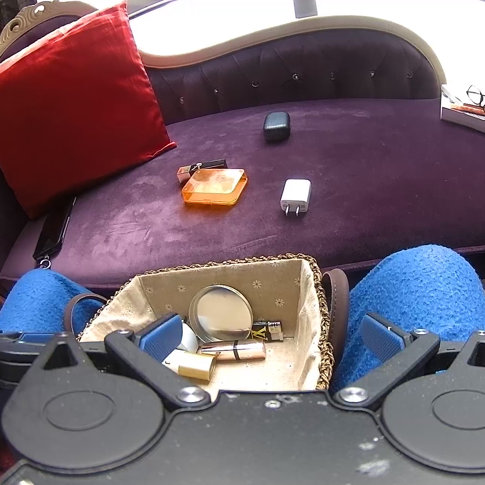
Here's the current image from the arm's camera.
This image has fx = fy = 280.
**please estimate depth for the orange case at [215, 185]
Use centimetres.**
36 centimetres

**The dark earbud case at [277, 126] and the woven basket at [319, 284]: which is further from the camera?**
the dark earbud case

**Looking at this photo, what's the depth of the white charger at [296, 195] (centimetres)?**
33 centimetres

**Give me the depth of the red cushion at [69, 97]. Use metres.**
0.36 metres

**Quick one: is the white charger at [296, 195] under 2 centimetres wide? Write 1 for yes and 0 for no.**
0

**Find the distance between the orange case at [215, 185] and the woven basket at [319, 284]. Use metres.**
0.20 metres

